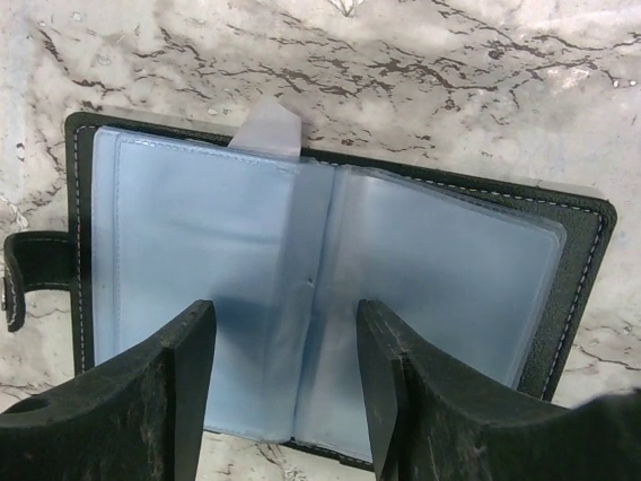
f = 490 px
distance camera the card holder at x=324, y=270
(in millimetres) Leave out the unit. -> 148
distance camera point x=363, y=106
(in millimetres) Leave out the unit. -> 138
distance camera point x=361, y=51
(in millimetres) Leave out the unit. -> 134
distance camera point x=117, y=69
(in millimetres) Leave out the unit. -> 146
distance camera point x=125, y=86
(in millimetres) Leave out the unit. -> 147
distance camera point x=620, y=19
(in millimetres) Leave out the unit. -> 122
